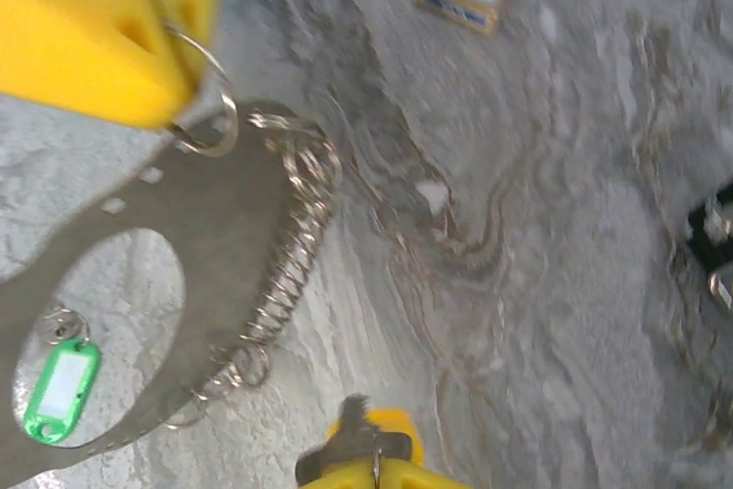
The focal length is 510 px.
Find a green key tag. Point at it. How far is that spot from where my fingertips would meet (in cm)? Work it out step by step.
Where the fingertips would meet: at (377, 488), depth: about 9.3 cm
Green key tag: at (66, 379), depth: about 23.2 cm
Forward = object depth - fingertip depth = 23.2 - 9.3 = 13.9 cm
Right of the fingertips: about -14.2 cm
Down from the fingertips: about 0.3 cm
Straight-line distance = sqrt(forward^2 + right^2 + down^2) = sqrt(13.9^2 + (-14.2)^2 + 0.3^2) = 19.9 cm
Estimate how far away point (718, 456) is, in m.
0.258
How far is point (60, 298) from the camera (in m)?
0.248
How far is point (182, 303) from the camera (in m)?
0.254
